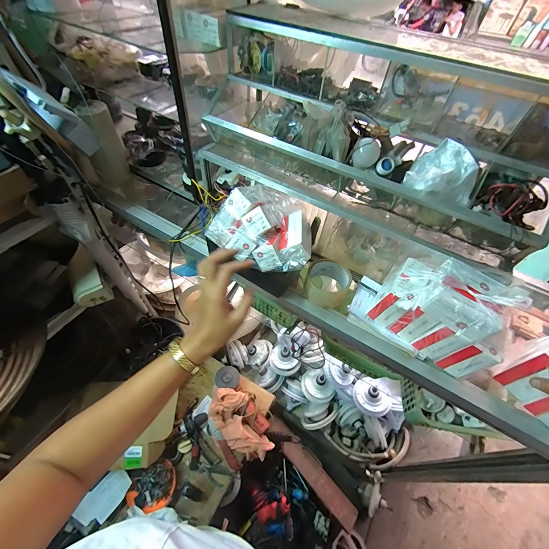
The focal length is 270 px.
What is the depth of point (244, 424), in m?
0.958
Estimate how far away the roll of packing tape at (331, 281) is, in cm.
53.7
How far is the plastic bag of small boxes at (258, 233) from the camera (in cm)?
49.7
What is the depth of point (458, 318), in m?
0.384
